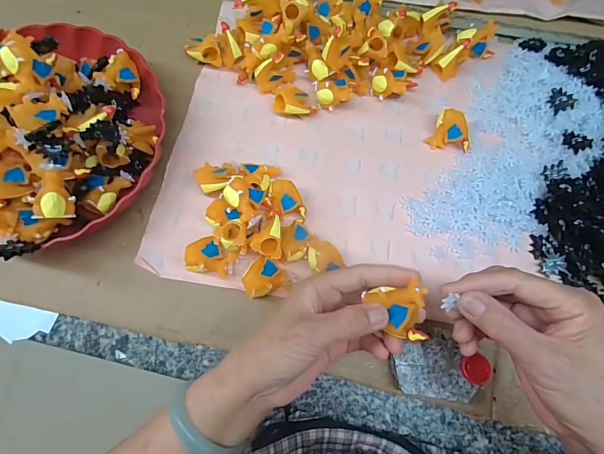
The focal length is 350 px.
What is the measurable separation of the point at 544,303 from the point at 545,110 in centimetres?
27.9

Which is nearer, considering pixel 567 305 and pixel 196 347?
pixel 567 305

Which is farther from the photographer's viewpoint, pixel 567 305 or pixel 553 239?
pixel 553 239

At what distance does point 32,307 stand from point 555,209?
532 millimetres

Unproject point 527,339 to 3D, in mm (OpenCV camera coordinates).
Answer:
(133, 66, 203)

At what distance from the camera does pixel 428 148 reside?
388mm

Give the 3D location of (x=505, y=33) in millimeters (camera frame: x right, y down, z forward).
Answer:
(256, -243, 430)

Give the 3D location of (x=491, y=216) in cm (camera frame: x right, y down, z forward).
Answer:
(19.6, -1.1, 35.7)

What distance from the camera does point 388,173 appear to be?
0.38 meters

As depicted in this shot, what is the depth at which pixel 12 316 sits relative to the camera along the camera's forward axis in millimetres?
345

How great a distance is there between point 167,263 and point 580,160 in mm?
447

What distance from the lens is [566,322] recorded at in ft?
0.67

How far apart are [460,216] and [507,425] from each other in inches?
7.88

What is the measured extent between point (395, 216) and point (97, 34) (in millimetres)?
374

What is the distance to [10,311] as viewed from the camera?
1.139 ft

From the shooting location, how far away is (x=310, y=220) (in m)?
0.36

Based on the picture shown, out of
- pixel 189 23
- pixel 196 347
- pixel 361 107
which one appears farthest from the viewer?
pixel 189 23

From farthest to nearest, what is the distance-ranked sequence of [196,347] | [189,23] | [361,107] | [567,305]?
[189,23]
[361,107]
[196,347]
[567,305]

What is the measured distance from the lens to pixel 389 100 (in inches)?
16.09

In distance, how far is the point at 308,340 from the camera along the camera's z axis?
0.22 meters

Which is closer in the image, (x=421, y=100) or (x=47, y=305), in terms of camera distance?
(x=47, y=305)

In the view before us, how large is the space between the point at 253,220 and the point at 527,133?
32.4 cm

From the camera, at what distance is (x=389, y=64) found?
399 millimetres
